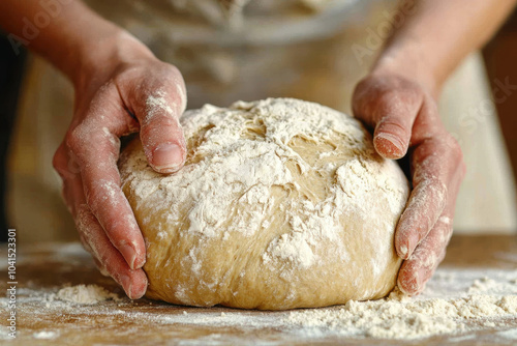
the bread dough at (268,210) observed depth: 57.1 cm
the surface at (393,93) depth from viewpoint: 63.8 cm
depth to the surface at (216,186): 57.5 cm
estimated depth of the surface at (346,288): 57.1 cm
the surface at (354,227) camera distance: 57.6 cm
